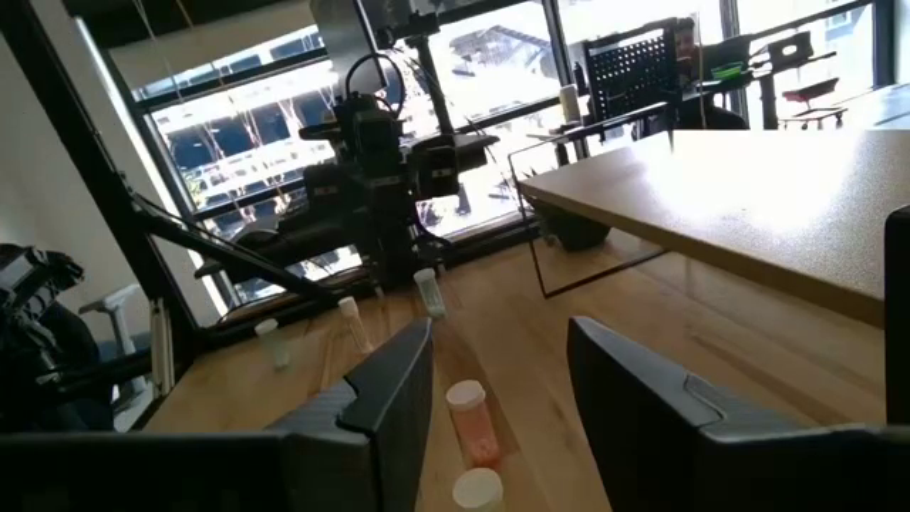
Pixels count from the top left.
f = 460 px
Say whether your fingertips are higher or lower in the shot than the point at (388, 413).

higher

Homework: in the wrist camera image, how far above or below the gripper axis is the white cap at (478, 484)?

0.142 m down

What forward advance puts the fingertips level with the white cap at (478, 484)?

0.090 m

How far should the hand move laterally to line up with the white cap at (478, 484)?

0.004 m left

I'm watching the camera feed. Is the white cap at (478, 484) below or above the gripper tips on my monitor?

below

